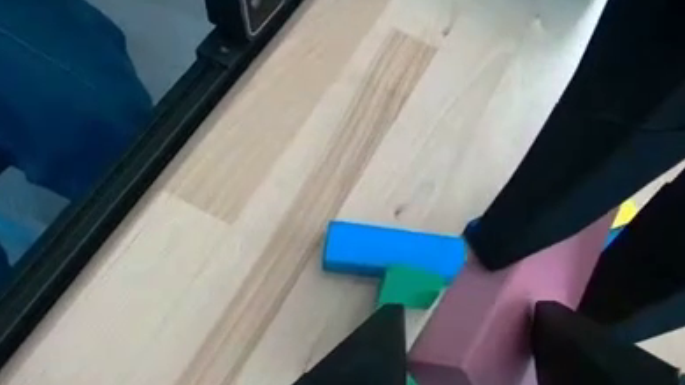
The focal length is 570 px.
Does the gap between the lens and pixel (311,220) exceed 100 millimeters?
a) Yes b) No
a) Yes

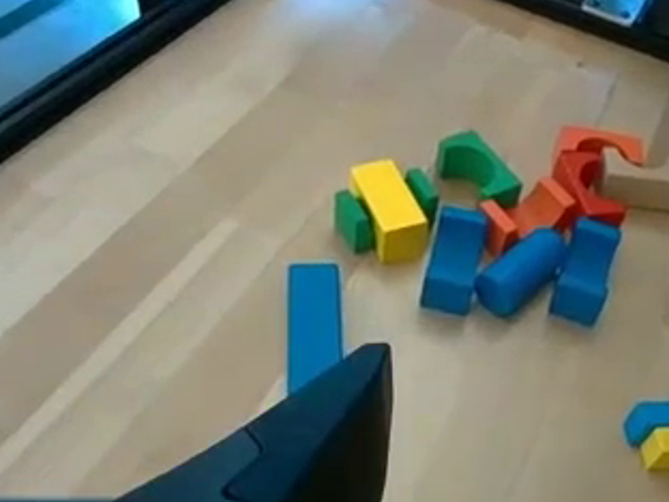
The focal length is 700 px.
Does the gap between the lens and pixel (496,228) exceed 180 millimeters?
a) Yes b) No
a) Yes

